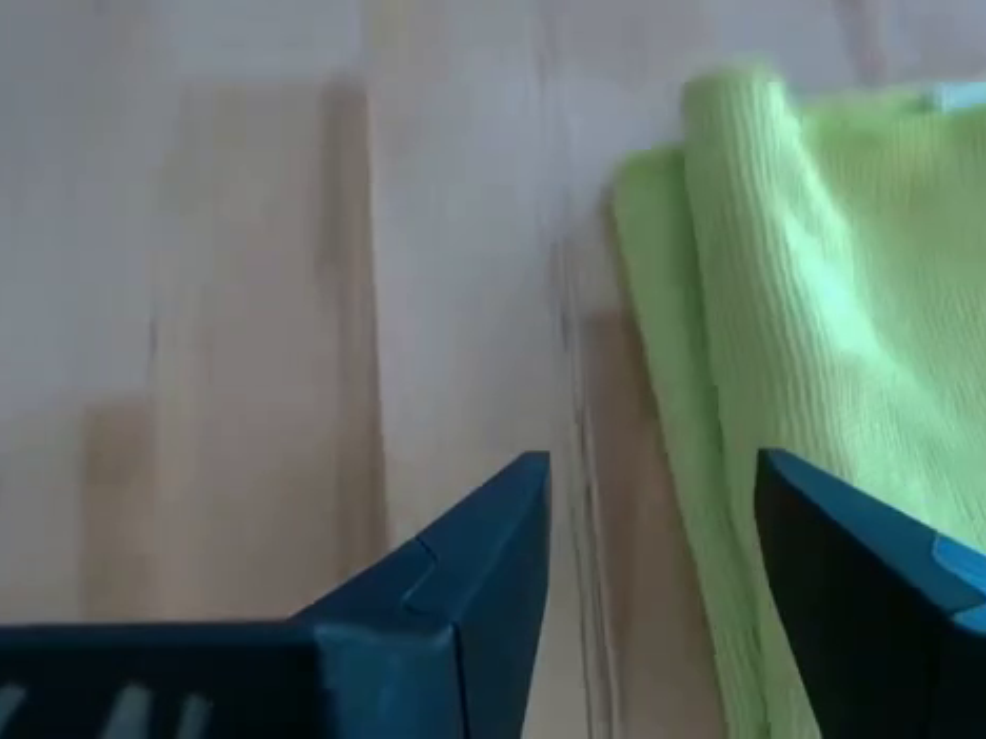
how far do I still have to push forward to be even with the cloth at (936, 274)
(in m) ~0.065 m
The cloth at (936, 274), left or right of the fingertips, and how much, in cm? 7.2 cm to the right
